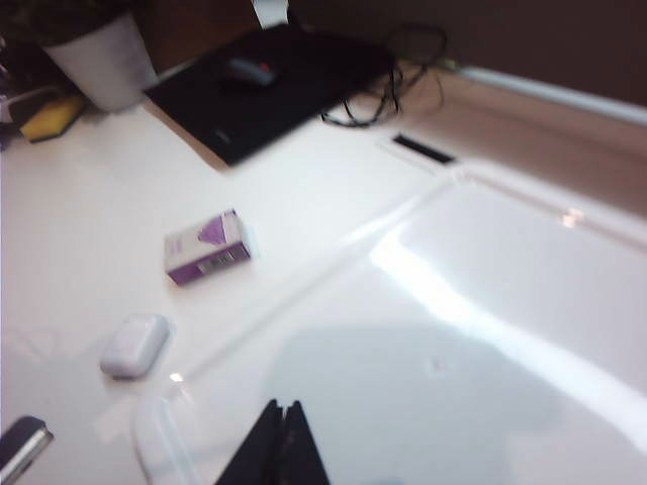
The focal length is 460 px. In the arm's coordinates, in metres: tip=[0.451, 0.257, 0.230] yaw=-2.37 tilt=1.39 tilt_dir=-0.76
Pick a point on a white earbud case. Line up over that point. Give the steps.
White earbud case: at (134, 346)
Where the gripper would land: below the image
Offset right in the image ≈ -0.198 m
Offset up in the image ≈ 0.171 m
Image right, in the arm's axes = (cos(yaw), sin(yaw)) = (cos(-2.37), sin(-2.37)) = (-0.717, -0.697)
Image up, in the arm's axes = (-sin(yaw), cos(yaw)) = (0.697, -0.717)
Move = offset right * image right + offset up * image up = -0.198 * (-0.717, -0.697) + 0.171 * (0.697, -0.717) = (0.261, 0.015) m
Target = tip + move = (0.451, 0.257) + (0.261, 0.015) = (0.712, 0.272) m
Distance to move = sqrt(0.261^2 + 0.015^2) = 0.261 m
Already lined up (within 0.02 m)? 0.261 >= 0.02, so no
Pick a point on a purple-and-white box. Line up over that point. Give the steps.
Purple-and-white box: at (207, 249)
Where the gripper would land: below the image
Offset right in the image ≈ -0.153 m
Offset up in the image ≈ 0.263 m
Image right, in the arm's axes = (cos(yaw), sin(yaw)) = (cos(-2.37), sin(-2.37)) = (-0.717, -0.697)
Image up, in the arm's axes = (-sin(yaw), cos(yaw)) = (0.697, -0.717)
Move = offset right * image right + offset up * image up = -0.153 * (-0.717, -0.697) + 0.263 * (0.697, -0.717) = (0.293, -0.082) m
Target = tip + move = (0.451, 0.257) + (0.293, -0.082) = (0.744, 0.175) m
Distance to move = sqrt(0.293^2 + (-0.082)^2) = 0.304 m
Already lined up (within 0.02 m)? 0.304 >= 0.02, so no
